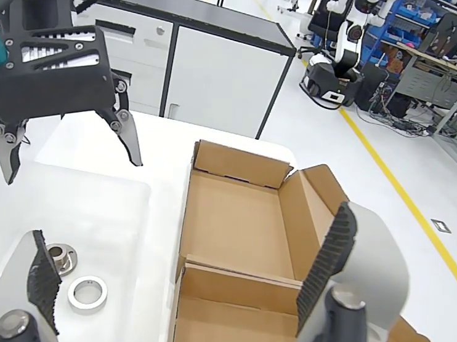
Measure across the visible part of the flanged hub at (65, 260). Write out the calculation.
Actual span: about 4.3 cm
Edges: (58, 243), (71, 271)
Apparent span = sqrt((71 - 58)^2 + (271 - 243)^2) = 31 px
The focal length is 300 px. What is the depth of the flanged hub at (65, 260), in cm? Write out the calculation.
Depth = focal length * actual span / apparent span = 300 * 4.3 / 31 = 41.6 cm
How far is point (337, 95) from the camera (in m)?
3.305
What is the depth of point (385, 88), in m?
3.582
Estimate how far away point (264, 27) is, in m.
1.037
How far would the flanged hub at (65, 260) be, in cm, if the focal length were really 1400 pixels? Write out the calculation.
Depth = focal length * actual span / apparent span = 1400 * 4.3 / 31 = 194.2 cm
